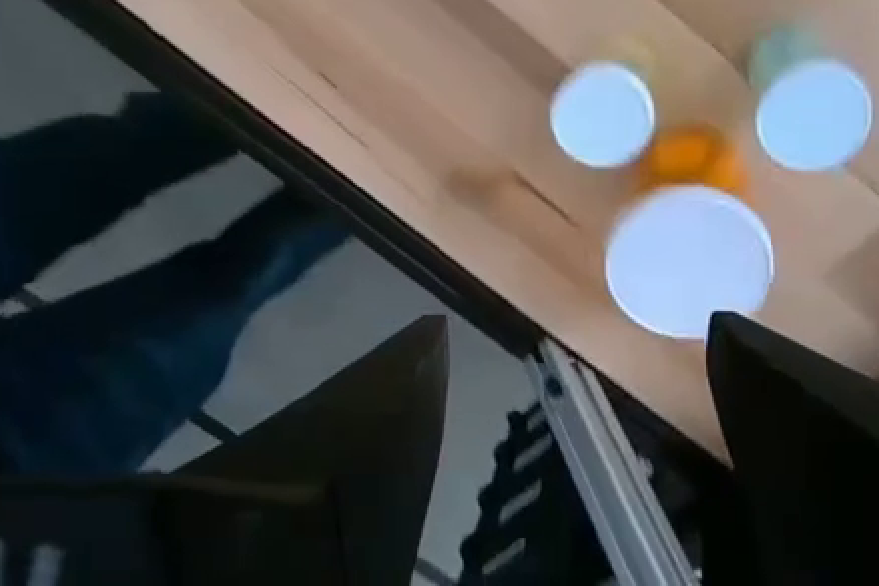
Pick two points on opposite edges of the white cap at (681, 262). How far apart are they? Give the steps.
True size ~ 4.5 cm
Endpoints: (613, 297), (761, 223)
Size in the image = sqrt((761 - 613)**2 + (297 - 223)**2) = 165 px
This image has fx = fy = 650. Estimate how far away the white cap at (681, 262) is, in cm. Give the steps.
Distance from the camera = focal length * true size / size in the image = 650 * 4.5 / 165 = 17.7 cm
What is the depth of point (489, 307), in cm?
28.1
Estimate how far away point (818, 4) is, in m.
0.199
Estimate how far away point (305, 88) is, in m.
0.252
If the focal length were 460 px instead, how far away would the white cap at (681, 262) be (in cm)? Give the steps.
Distance from the camera = focal length * true size / size in the image = 460 * 4.5 / 165 = 12.5 cm
